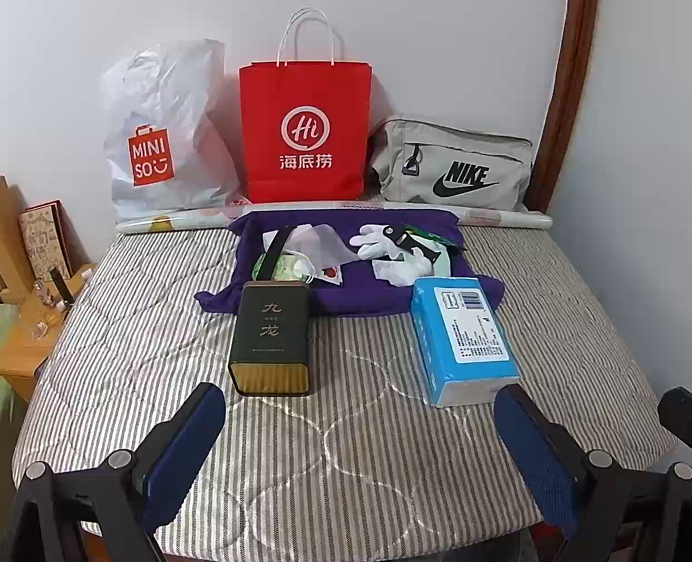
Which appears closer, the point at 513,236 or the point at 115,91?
the point at 115,91

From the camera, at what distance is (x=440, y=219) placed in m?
0.585

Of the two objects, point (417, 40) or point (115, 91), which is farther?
point (417, 40)

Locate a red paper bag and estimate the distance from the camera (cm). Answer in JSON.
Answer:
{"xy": [307, 143], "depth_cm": 58.7}

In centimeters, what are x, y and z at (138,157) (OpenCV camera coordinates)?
(-36.5, -21.7, 49.3)

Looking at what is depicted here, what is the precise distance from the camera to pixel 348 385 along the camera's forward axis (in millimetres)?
372

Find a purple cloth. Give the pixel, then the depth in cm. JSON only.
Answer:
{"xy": [366, 288], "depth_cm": 44.0}

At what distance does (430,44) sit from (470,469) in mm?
755

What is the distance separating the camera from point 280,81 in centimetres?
50.7

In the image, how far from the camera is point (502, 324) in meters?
0.454

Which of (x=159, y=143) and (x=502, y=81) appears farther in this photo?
(x=502, y=81)

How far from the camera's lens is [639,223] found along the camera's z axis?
505 mm

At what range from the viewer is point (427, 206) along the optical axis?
625 mm

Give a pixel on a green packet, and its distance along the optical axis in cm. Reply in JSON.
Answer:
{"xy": [425, 235], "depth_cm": 51.6}

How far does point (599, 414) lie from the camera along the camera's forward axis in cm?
33.7

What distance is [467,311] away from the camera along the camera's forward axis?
1.267 ft

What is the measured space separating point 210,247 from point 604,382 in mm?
663

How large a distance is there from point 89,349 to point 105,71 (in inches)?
22.92

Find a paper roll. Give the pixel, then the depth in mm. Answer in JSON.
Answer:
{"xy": [505, 218], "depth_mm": 648}

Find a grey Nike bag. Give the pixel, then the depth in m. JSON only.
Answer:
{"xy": [449, 168], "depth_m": 0.619}

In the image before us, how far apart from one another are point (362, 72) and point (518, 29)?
42.4 centimetres

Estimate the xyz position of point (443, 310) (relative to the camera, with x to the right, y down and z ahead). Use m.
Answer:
(0.112, 0.034, 0.386)

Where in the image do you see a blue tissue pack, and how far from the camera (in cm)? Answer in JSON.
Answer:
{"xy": [463, 339], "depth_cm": 35.3}
